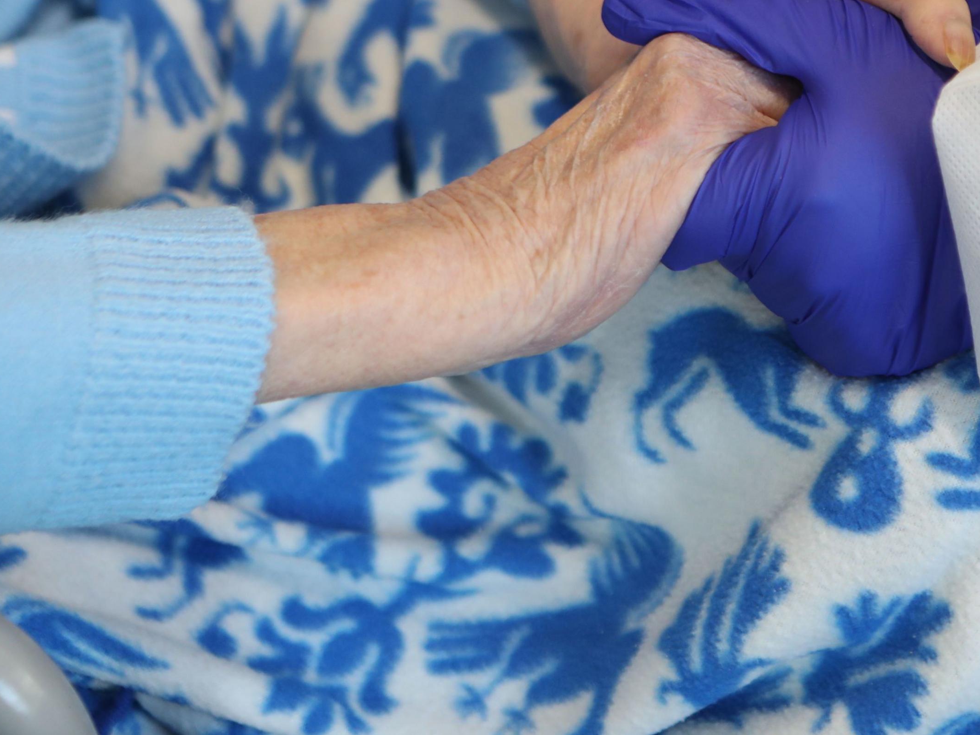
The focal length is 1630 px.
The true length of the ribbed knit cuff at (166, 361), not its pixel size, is 0.090 m.
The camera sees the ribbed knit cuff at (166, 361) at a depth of 0.457 m.
